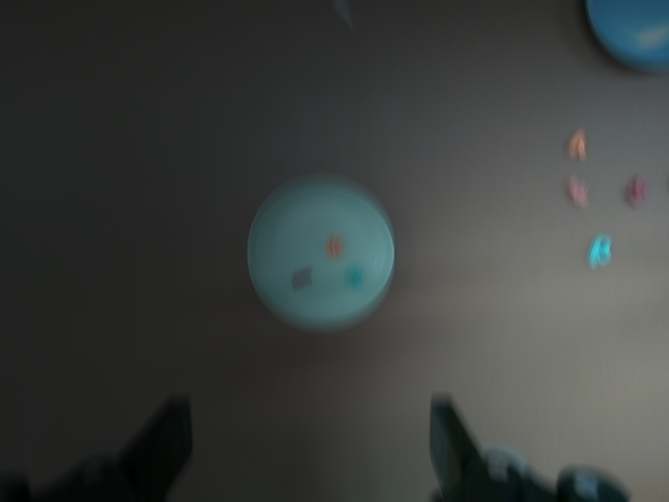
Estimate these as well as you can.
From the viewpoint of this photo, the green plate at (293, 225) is 56 cm away.
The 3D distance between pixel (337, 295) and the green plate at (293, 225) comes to 12 cm.
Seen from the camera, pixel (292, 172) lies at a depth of 55 cm.
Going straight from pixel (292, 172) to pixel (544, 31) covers 38 cm.
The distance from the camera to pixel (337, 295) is 57 cm.
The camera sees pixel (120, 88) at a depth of 53 cm.
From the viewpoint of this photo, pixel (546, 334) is 60 cm away.
